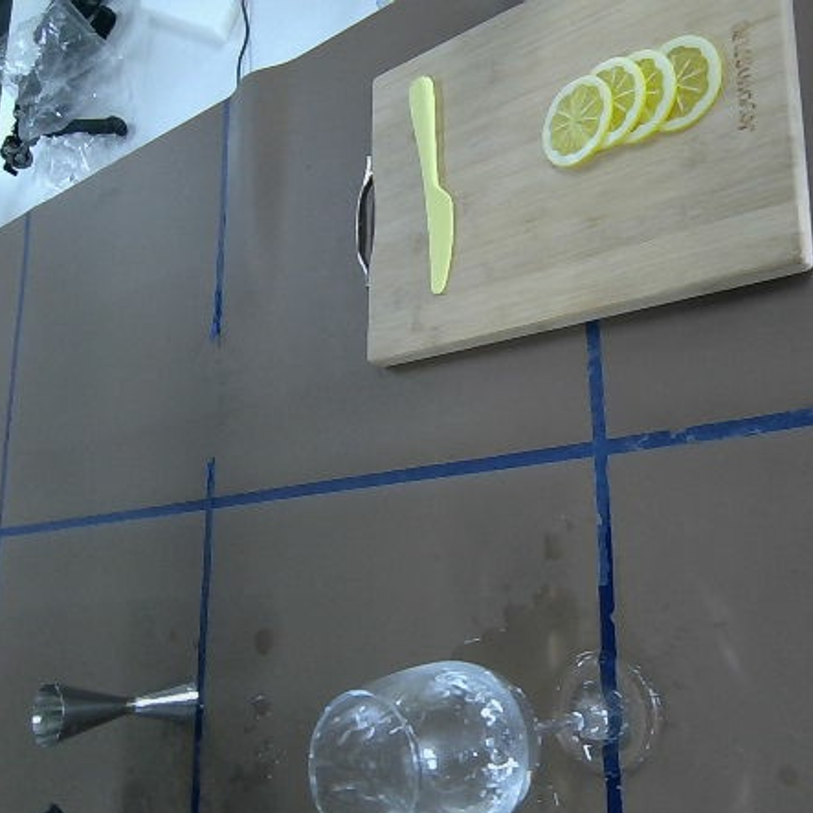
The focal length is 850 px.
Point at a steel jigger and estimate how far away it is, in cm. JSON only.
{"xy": [65, 711], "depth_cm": 63.3}
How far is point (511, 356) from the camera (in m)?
0.580
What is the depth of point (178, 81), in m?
1.096
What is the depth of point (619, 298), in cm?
51.8
